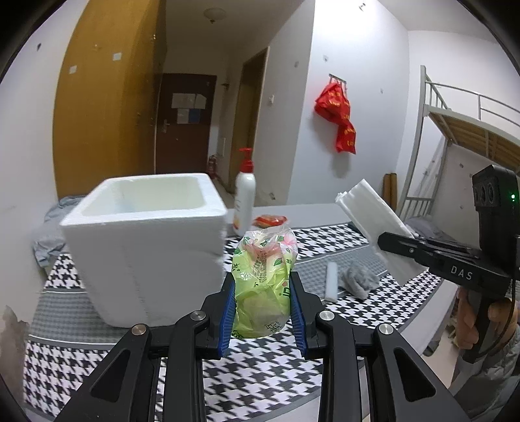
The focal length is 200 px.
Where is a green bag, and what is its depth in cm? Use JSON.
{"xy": [263, 286], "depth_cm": 10.3}
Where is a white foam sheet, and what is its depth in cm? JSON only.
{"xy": [367, 208], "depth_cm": 17.9}
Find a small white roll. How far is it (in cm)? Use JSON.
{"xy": [331, 281], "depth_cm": 34.5}
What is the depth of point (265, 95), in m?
1.76
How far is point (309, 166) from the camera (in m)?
1.54
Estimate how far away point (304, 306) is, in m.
0.09
